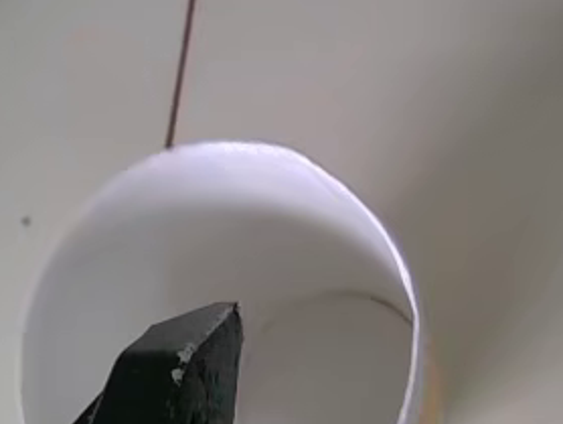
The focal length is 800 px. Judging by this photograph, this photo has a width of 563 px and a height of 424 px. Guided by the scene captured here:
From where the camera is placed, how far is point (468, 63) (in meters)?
0.216

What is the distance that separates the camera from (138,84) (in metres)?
0.250

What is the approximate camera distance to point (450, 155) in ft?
0.689

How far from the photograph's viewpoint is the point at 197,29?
0.815 feet

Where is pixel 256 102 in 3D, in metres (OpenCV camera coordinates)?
(-0.007, -0.031, 0.235)

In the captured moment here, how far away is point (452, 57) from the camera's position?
0.218 m

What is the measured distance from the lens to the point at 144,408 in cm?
7.1

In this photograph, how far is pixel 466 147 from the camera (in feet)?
0.686

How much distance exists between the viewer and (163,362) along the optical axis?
0.251 ft

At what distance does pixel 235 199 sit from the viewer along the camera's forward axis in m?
0.153
